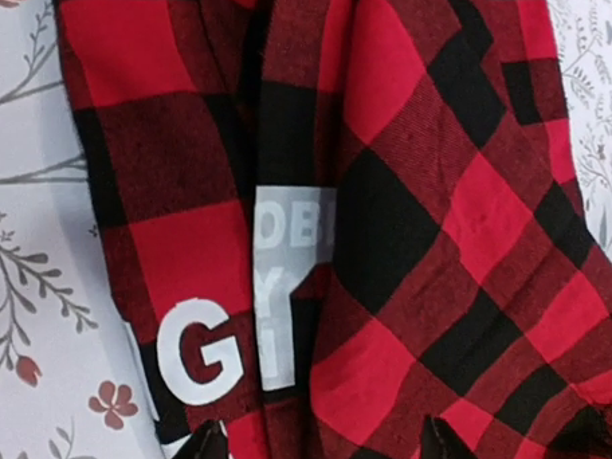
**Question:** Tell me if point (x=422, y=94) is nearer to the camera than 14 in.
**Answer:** Yes

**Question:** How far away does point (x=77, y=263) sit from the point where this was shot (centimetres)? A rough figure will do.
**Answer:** Its depth is about 14 cm.

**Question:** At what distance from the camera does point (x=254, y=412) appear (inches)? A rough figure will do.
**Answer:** Approximately 6 in.

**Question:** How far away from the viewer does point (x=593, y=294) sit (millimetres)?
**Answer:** Point (x=593, y=294) sits about 188 mm away.

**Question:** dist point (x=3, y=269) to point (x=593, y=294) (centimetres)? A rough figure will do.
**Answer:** Around 24 cm.

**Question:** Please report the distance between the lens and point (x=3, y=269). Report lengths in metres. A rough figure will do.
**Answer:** It's 0.12 m away.

